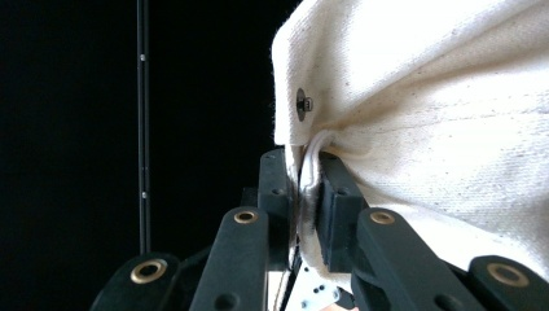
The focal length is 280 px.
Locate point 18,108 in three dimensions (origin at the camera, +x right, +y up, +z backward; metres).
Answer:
(-0.823, 0.151, -0.901)

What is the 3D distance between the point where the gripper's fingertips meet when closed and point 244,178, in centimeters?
104.6

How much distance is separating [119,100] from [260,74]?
0.519 m

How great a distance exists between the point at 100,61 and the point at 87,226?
1.907 feet

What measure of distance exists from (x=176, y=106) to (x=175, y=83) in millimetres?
84

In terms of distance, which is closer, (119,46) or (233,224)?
(233,224)

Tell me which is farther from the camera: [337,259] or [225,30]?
[225,30]

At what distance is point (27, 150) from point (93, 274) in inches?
19.29

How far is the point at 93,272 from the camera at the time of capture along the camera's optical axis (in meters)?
1.034

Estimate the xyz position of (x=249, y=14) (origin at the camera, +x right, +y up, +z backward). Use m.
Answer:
(-0.093, 0.526, -1.052)

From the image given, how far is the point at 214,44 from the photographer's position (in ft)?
3.404

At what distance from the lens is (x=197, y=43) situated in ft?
3.354

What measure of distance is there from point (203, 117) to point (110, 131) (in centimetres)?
32.5

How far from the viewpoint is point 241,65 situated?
1.076 meters

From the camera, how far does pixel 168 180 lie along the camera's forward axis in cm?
106.4

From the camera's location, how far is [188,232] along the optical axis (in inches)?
43.66

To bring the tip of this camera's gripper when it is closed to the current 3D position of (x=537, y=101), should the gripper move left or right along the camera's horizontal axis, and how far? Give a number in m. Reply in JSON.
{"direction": "right", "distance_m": 0.081}

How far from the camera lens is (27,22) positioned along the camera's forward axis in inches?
34.52

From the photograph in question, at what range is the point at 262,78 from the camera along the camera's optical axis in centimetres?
110.9

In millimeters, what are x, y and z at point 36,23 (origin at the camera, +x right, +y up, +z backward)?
(-749, 414, -883)

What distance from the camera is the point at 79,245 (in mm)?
1007

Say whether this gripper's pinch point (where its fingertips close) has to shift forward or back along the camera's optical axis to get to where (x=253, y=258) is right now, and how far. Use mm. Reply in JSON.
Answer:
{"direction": "back", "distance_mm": 51}

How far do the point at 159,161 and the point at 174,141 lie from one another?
8.9 centimetres

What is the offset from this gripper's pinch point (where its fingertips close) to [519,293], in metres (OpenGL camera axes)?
(0.037, -0.019, 0.060)

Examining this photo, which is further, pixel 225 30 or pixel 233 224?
pixel 225 30
